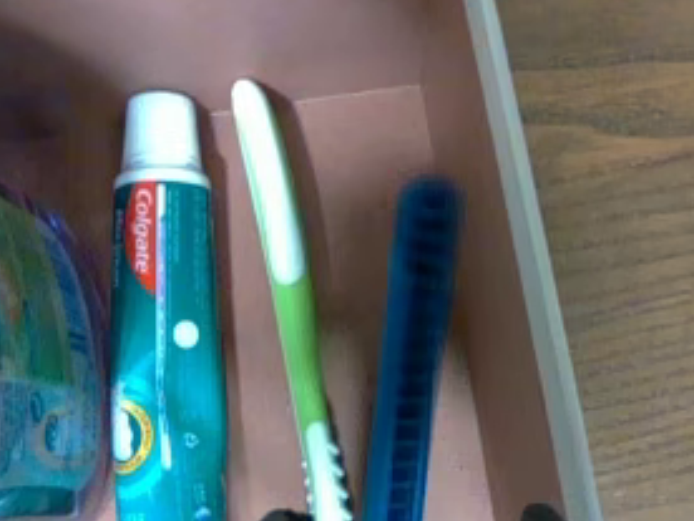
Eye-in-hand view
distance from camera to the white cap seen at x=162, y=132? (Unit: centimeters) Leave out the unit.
18.9
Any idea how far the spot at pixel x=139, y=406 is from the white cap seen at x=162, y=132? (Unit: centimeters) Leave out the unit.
6.2
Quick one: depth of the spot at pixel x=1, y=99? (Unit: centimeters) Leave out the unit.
18.6
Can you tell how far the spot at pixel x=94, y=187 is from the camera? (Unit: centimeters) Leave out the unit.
20.3
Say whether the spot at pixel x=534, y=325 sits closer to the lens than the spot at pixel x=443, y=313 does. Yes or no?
Yes.
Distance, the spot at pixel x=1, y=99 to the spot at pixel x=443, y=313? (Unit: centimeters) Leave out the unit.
11.0
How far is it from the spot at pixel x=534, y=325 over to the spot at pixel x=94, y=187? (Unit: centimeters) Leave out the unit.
13.2
